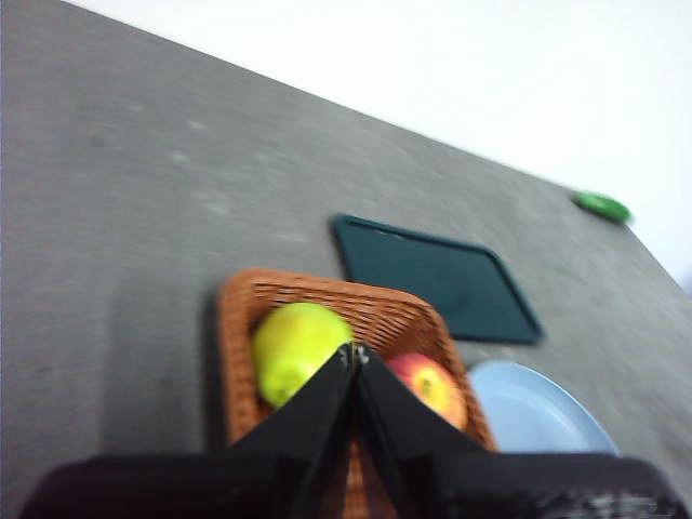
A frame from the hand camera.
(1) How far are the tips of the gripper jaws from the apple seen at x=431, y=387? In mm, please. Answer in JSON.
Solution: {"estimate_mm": 220}
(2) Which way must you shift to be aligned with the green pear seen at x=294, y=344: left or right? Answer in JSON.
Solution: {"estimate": "left"}
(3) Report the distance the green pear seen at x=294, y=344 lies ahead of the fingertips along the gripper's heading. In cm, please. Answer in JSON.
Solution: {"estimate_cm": 15.9}
